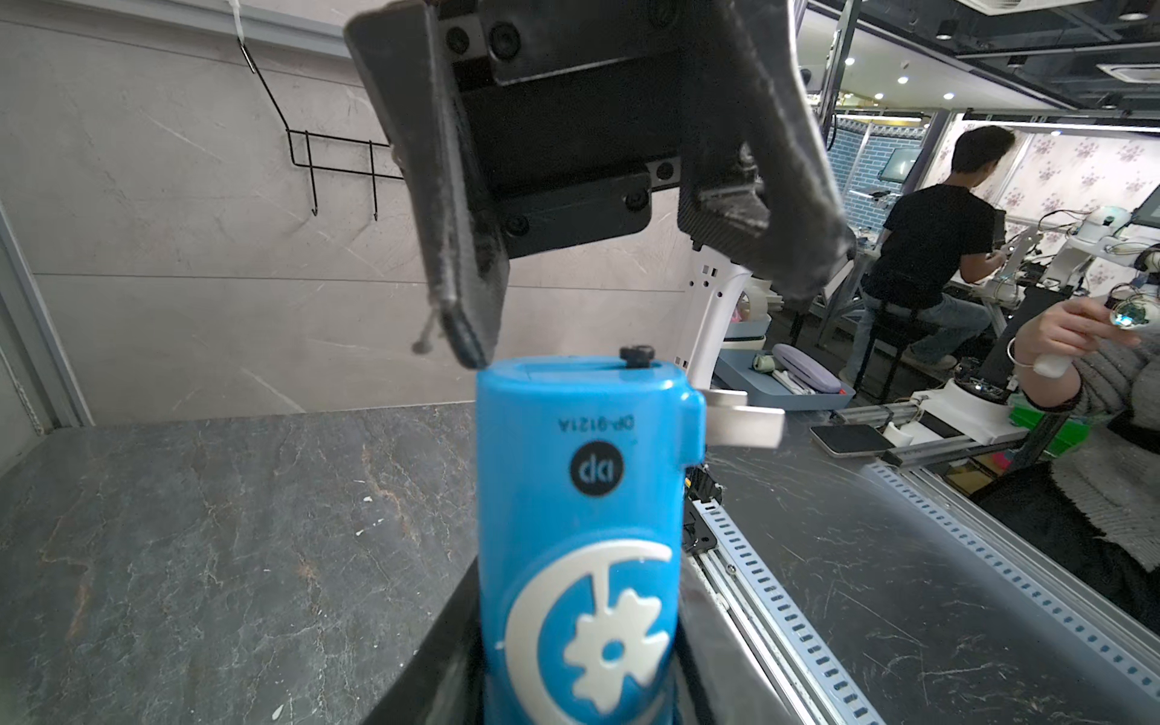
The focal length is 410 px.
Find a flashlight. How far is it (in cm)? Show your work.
Pixel: (577, 502)
Edge pixels: (478, 540), (681, 540)
Span in the image = 681 - 478 = 203 px
True span: about 3.3 cm
Depth = focal length * true span / span in the image = 410 * 3.3 / 203 = 6.7 cm
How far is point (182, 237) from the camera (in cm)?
53.0
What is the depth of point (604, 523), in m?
0.06
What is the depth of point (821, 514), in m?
0.61
